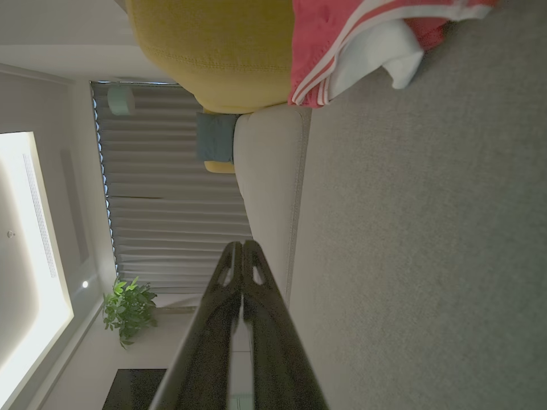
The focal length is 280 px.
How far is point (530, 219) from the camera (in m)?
0.106
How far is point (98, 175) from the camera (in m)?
3.778
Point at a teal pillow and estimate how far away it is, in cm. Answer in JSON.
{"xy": [220, 135], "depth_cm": 270.9}
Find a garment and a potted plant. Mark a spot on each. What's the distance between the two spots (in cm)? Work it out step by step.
Garment: at (332, 20), depth: about 17.2 cm
Potted plant: at (129, 306), depth: about 358.5 cm
Offset across the image: about 186.7 cm
Depth offset = 358.5 - 17.2 = 341.3 cm
Straight-line distance = sqrt(offset across the image^2 + depth offset^2) = sqrt(186.7^2 + 341.3^2) = 389.0 cm
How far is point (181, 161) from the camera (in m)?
3.765
